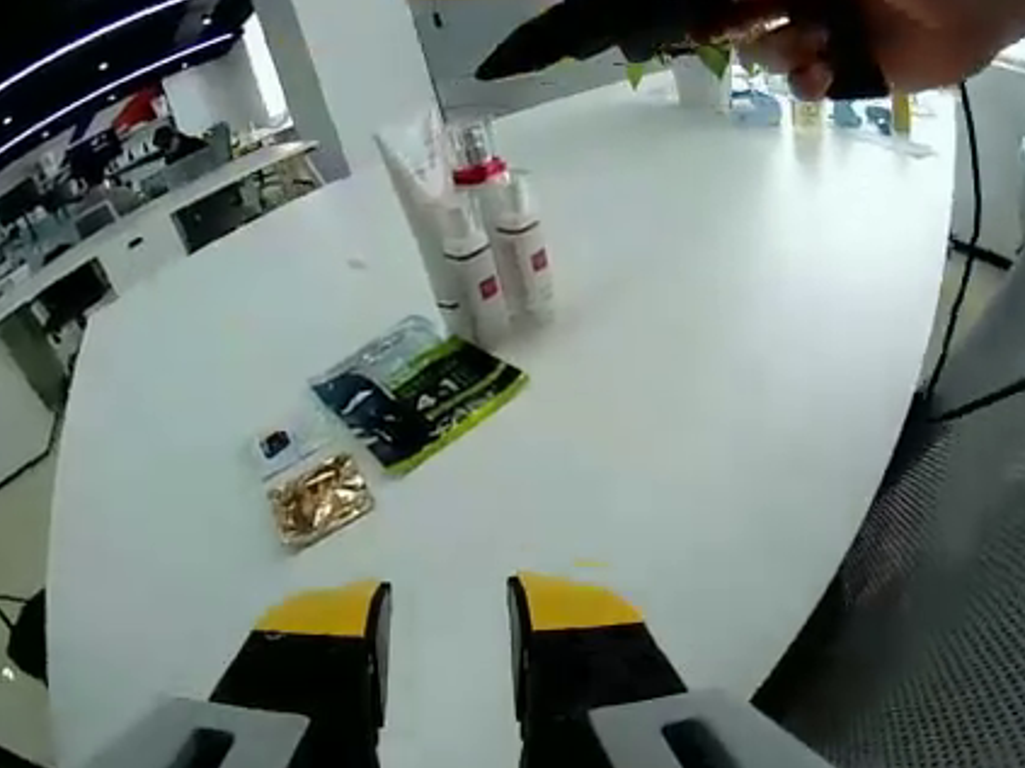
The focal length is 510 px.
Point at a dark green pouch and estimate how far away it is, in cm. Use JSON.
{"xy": [420, 393], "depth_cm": 37.2}
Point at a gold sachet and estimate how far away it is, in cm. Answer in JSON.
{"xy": [318, 497], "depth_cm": 31.2}
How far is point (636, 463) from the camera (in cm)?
26.8
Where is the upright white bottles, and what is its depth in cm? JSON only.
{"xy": [488, 282], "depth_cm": 37.4}
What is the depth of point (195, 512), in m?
0.331
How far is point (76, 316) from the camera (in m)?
2.615
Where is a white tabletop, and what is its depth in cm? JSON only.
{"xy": [711, 388], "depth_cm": 29.5}
